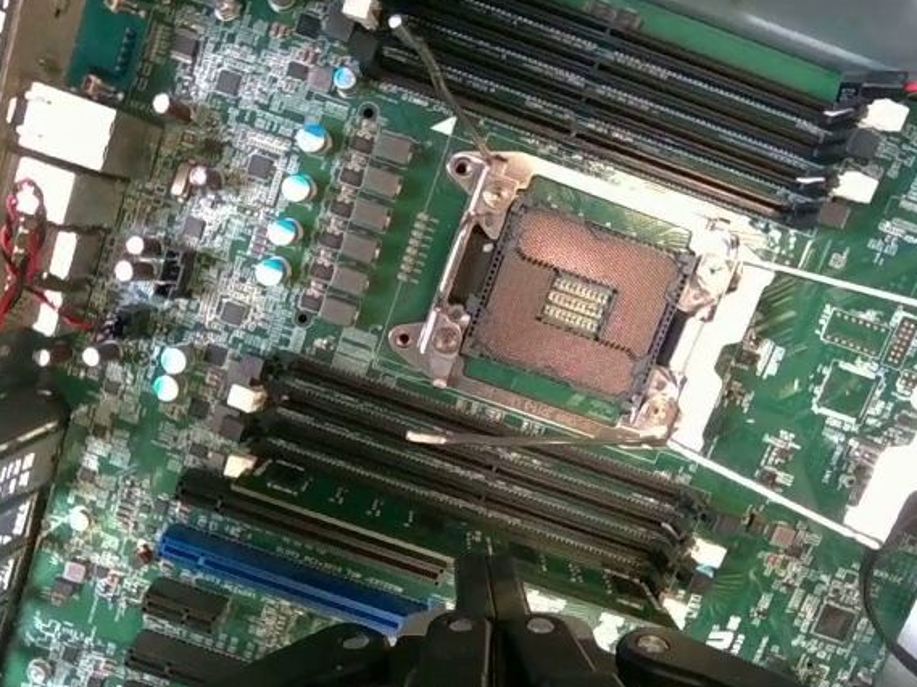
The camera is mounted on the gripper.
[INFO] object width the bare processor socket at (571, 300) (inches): 3
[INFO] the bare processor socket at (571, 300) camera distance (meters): 0.20
